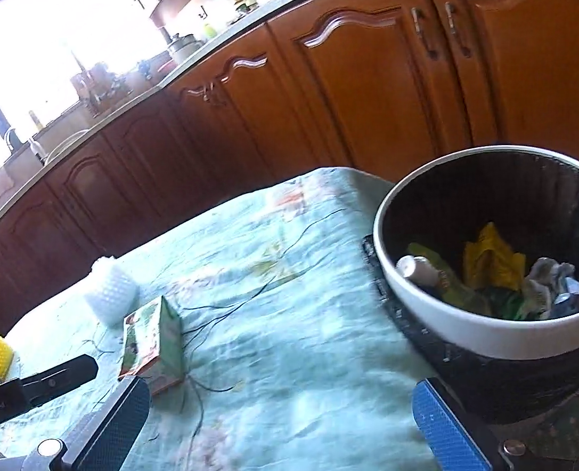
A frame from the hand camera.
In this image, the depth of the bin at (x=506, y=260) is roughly 25.1 centimeters.
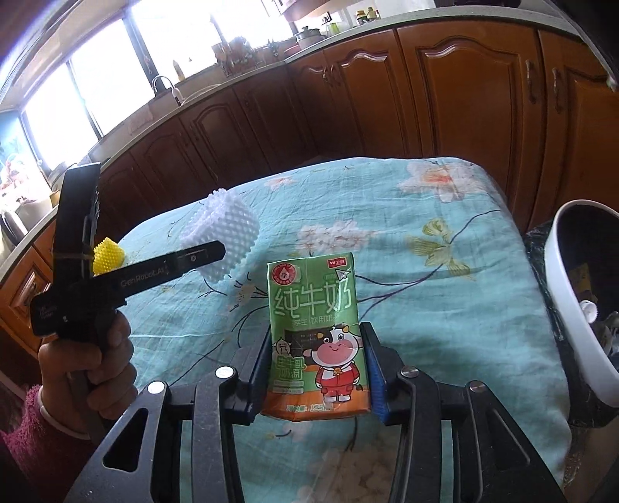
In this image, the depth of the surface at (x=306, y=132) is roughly 135.5 centimeters.
